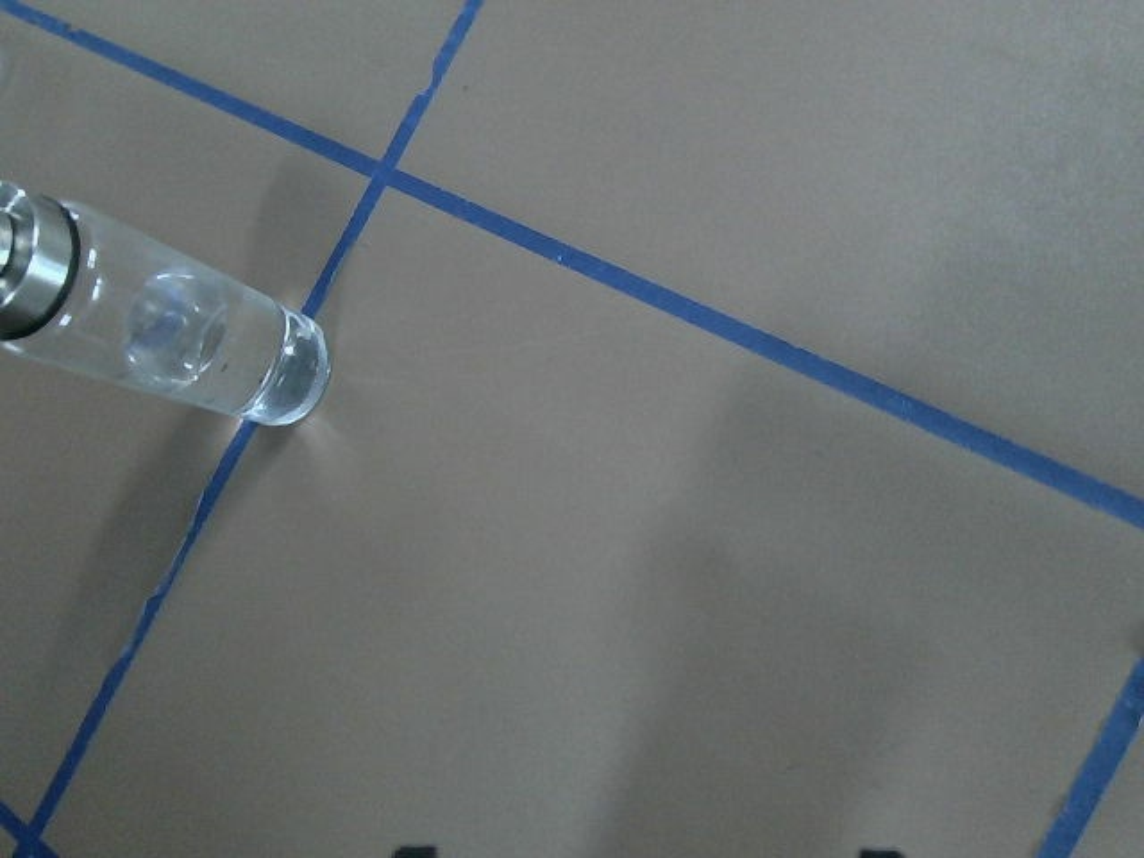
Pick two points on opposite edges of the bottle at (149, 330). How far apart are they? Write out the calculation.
Real size ≈ 5.6 cm
Edge pixels: (132, 387), (173, 251)
Size in the image = √((173 − 132)² + (387 − 251)²) = 142 px
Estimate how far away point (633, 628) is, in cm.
35.8
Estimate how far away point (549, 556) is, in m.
0.374
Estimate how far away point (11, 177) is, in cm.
51.2
